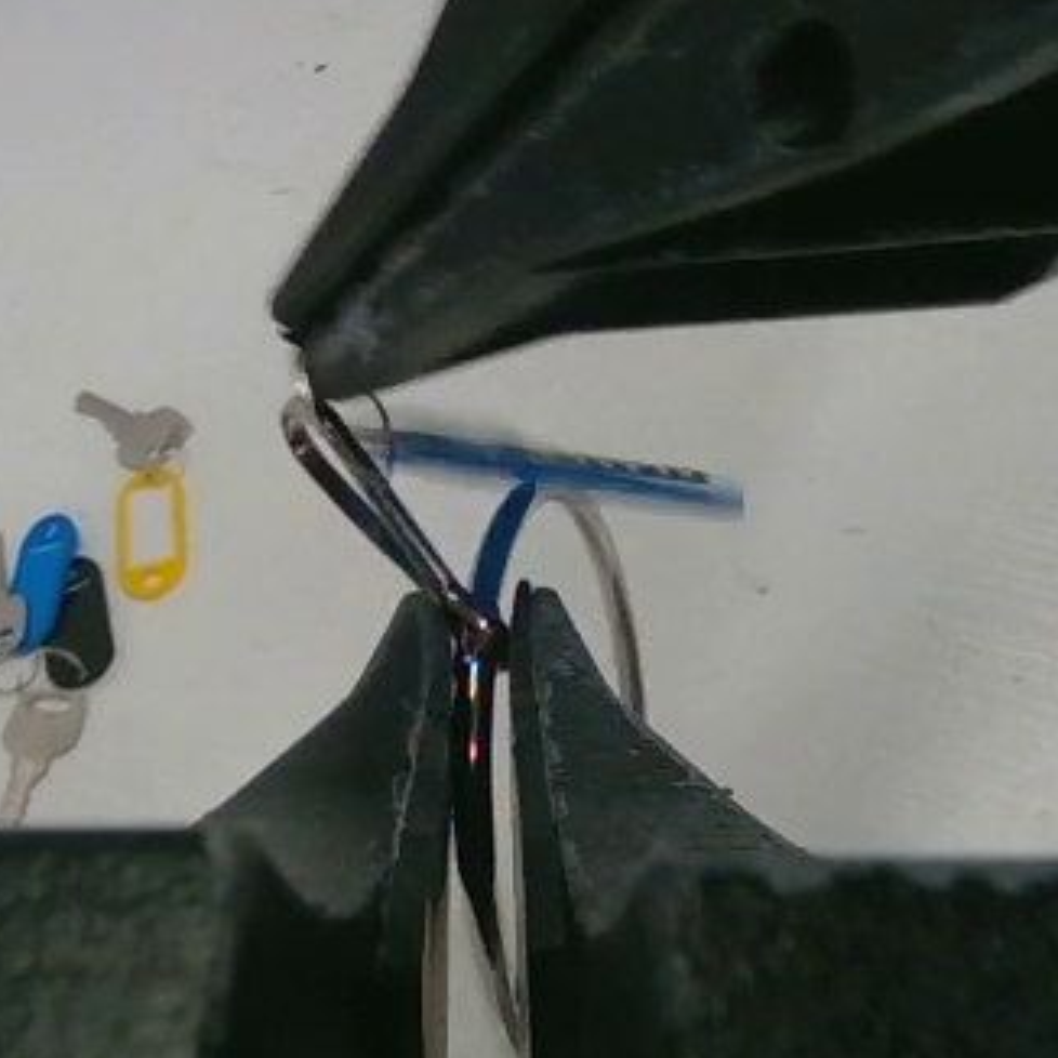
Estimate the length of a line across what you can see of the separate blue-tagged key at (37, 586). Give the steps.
Real span ≈ 4.7 cm
Opposite edges: (19, 653), (57, 515)
Apparent span = √((57 - 19)² + (653 - 515)²) = 143 px
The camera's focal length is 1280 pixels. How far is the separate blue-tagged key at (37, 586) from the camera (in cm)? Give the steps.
Depth = focal length · real span / apparent span = 1280 · 4.7 / 143 = 42.1 cm
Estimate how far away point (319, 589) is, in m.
0.373
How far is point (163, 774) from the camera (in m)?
0.350
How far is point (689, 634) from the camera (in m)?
0.335
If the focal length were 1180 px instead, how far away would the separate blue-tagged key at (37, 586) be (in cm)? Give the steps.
Depth = focal length · real span / apparent span = 1180 · 4.7 / 143 = 38.8 cm
